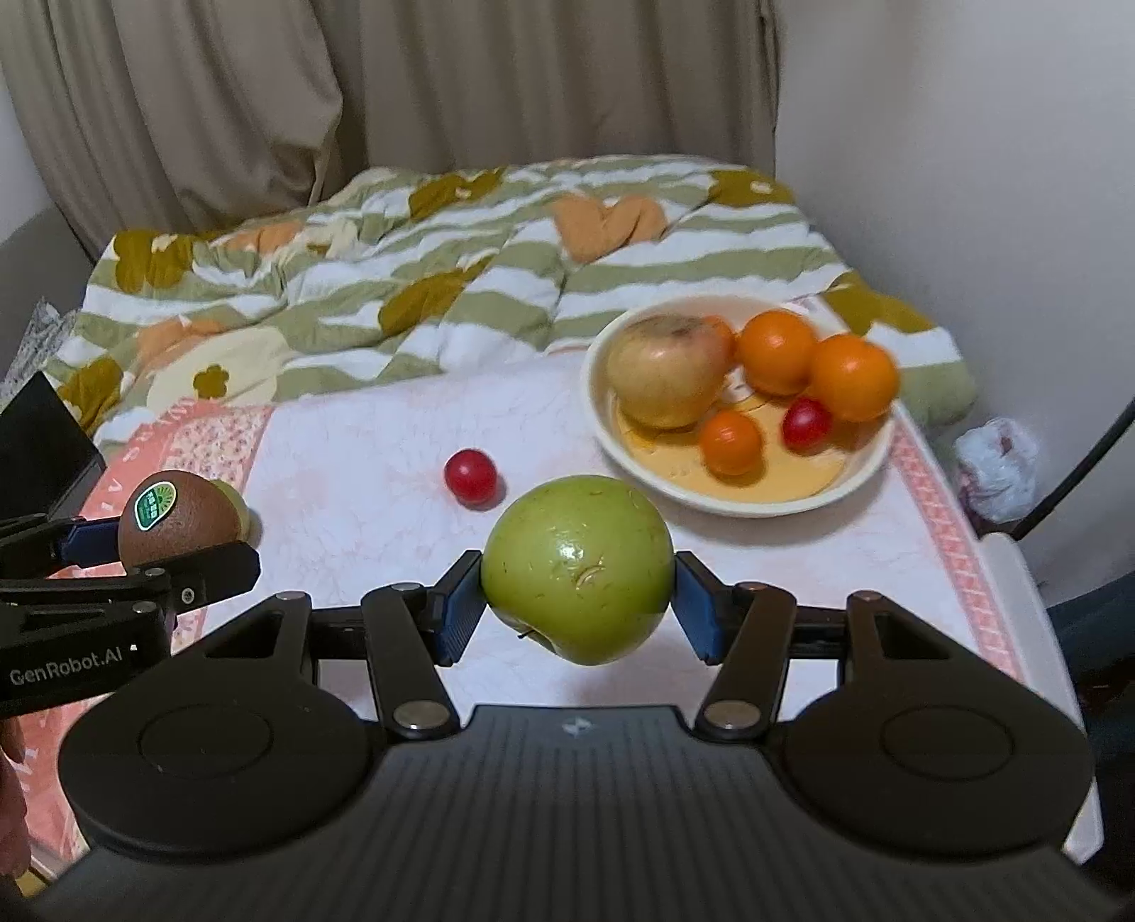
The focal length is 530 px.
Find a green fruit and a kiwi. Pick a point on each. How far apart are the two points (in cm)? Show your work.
Green fruit: at (577, 568), depth: about 11.5 cm
Kiwi: at (175, 513), depth: about 14.3 cm
Gap across the image: about 13.8 cm
Depth gap = 14.3 - 11.5 = 2.8 cm
Distance = sqrt(gap across the image^2 + depth gap^2) = sqrt(13.8^2 + 2.8^2) = 14.1 cm
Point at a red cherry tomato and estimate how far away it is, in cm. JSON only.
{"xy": [806, 424], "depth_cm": 29.5}
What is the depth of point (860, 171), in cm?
85.8
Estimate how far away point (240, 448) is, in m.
0.358
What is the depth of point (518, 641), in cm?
24.8
